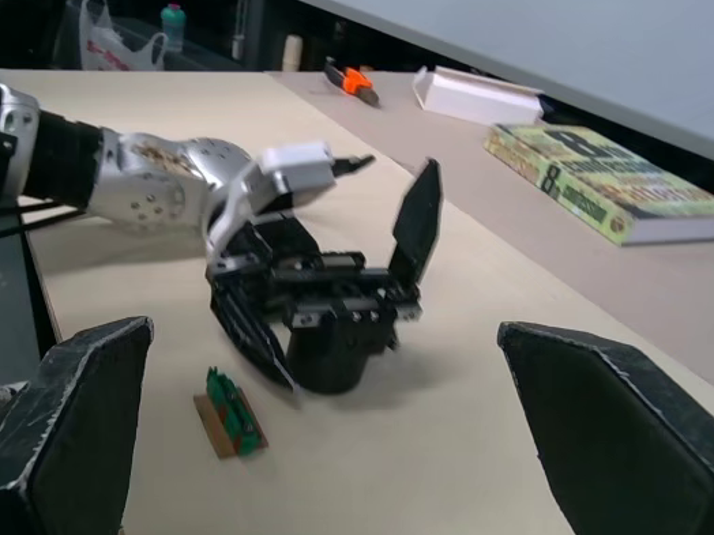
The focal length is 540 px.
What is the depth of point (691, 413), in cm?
6.4
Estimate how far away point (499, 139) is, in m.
0.680
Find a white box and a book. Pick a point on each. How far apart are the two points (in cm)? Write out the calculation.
White box: at (478, 93), depth ≈ 77.5 cm
Book: at (608, 184), depth ≈ 57.5 cm
Difference across the image ≈ 18.3 cm
Depth difference = 77.5 - 57.5 = 20.0 cm
Distance = √(difference across the image² + depth difference²) = √(18.3² + 20.0²) = 27.1 cm
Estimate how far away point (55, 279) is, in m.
0.336
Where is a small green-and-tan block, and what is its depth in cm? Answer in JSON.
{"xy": [228, 414], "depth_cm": 26.5}
